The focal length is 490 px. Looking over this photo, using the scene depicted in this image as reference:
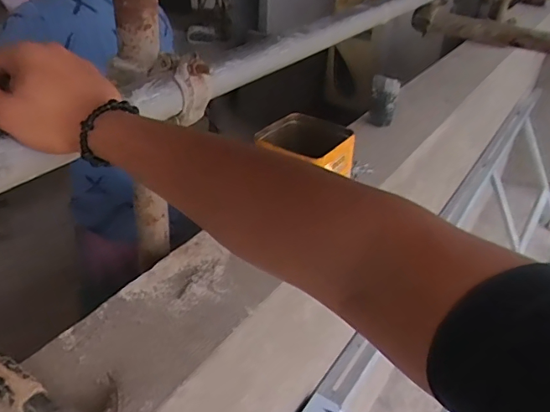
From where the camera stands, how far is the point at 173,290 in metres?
0.617

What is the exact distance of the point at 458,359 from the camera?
0.809ft

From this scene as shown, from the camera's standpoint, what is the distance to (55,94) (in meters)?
0.395

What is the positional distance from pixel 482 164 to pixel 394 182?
78.9 cm

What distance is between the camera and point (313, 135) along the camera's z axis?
0.729 metres

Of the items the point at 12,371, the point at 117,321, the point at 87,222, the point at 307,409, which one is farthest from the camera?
the point at 87,222

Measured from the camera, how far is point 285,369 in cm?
75.3

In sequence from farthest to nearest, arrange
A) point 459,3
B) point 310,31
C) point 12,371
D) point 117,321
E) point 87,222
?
point 459,3 > point 87,222 > point 310,31 > point 117,321 > point 12,371

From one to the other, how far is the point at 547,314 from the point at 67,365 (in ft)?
1.543

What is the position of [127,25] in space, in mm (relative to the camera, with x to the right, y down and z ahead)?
(-161, -198, 534)

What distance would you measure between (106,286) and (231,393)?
2.380 ft

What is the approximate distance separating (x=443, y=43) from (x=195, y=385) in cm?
206.9

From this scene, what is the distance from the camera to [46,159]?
42.0 centimetres

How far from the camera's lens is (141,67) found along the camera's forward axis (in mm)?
554

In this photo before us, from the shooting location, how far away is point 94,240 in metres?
1.243

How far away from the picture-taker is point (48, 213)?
2261 millimetres

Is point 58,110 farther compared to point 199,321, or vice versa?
point 199,321

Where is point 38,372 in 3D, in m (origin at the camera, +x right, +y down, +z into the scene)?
(-0.248, 0.174, 0.509)

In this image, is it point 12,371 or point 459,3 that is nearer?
point 12,371

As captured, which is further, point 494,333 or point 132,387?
point 132,387

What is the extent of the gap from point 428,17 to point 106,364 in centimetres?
103.9

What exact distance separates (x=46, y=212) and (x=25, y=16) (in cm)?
149.7

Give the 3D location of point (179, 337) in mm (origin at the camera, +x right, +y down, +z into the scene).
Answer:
(-109, 150, 556)
